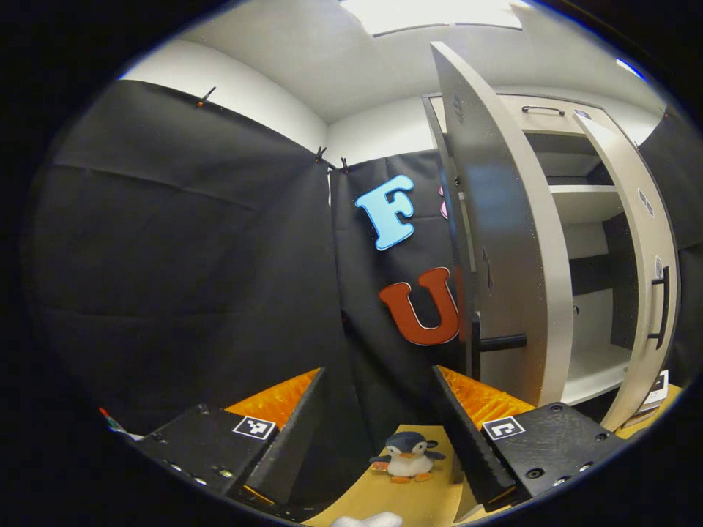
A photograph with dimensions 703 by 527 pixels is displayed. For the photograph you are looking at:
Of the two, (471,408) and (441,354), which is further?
(441,354)

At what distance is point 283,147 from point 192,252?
51.9 cm

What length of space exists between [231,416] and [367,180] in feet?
3.493

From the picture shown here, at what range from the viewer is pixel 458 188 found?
336 mm

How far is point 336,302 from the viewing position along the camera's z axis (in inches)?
36.63

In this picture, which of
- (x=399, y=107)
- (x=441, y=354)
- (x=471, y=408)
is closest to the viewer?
(x=471, y=408)

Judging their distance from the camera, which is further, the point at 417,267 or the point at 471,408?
the point at 417,267

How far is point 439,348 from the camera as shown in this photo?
2.826 ft

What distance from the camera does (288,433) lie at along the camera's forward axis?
6.7 cm

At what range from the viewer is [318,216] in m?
0.910

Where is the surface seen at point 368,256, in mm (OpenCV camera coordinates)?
(70, -33, 978)

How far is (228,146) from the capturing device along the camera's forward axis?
0.539m

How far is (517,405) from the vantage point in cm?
6.9

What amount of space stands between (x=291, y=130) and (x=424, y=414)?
6.006 feet

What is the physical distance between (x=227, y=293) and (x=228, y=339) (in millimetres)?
138

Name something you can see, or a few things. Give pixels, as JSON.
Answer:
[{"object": "plush penguin", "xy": [406, 455]}, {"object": "cabinet", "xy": [592, 209]}]

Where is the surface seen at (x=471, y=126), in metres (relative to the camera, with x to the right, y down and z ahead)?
(0.118, -0.165, 0.184)

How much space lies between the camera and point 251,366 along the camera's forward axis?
1.876ft
